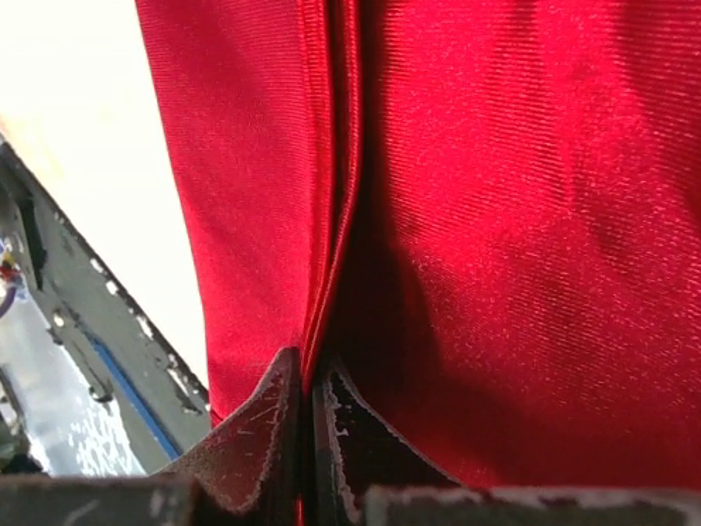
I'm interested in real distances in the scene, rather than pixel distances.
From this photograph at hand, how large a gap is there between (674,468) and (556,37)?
0.062 m

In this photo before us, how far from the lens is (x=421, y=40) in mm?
94

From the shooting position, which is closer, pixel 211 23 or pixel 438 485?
pixel 438 485

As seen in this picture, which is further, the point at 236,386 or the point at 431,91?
the point at 236,386

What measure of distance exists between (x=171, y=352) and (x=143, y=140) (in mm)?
93

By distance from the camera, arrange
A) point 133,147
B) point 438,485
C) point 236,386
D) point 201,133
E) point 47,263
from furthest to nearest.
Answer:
1. point 47,263
2. point 133,147
3. point 236,386
4. point 201,133
5. point 438,485

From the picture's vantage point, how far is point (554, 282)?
92 millimetres

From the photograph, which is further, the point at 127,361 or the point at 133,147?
the point at 127,361

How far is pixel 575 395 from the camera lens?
0.096m

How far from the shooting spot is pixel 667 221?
3.00 inches

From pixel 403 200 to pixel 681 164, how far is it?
0.046 m

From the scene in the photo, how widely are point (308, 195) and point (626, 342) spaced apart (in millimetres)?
67

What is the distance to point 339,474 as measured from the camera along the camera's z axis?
0.247 feet

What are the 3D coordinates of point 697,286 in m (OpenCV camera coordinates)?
(0.043, 0.003, 0.076)

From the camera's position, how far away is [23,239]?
0.347 meters

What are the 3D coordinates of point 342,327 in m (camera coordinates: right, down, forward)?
(-0.002, 0.014, 0.134)

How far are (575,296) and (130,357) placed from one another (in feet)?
0.817

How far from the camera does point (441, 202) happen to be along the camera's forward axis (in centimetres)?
10.3

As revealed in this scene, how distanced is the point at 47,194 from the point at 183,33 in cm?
21.3

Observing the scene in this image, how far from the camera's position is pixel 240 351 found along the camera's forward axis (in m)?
0.174

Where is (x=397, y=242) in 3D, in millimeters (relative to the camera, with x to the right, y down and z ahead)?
(9, -4, 113)

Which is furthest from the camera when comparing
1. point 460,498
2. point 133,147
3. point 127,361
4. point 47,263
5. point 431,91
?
point 47,263

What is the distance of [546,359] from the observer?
9.7 cm
